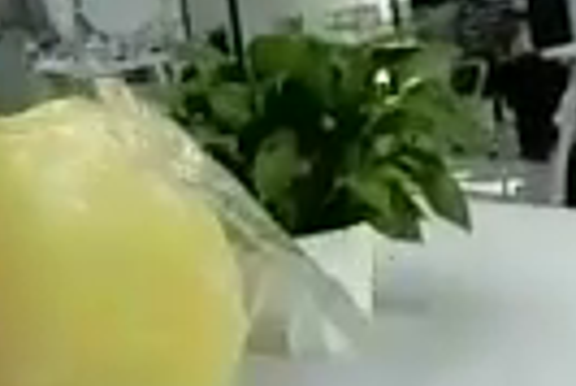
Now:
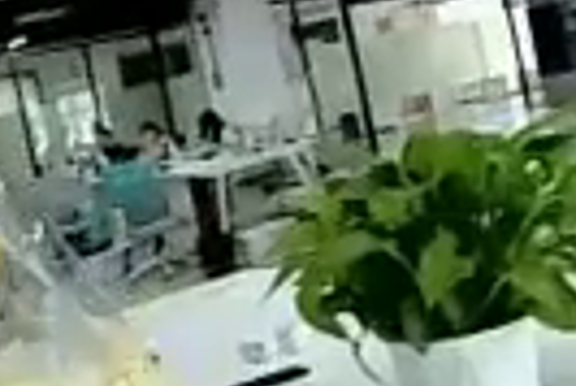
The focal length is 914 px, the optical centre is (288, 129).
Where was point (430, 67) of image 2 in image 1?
out of view
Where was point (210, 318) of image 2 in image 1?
hidden
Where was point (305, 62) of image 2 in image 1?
out of view
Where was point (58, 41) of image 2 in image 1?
out of view
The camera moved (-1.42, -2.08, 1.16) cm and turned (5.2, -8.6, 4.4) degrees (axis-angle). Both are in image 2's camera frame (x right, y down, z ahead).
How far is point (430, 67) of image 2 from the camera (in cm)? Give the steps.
In image 1: out of view, so can't triangulate
Depth ≈ 548.2 cm
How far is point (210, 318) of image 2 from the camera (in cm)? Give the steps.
In image 1: hidden, so can't triangulate
Depth ≈ 168.3 cm
